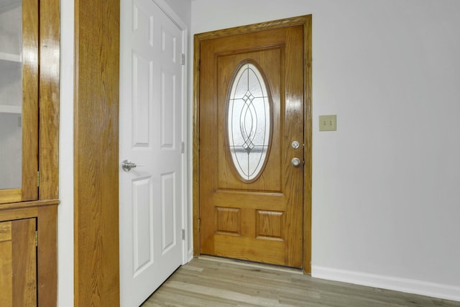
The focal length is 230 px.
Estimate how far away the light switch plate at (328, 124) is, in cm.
170.9
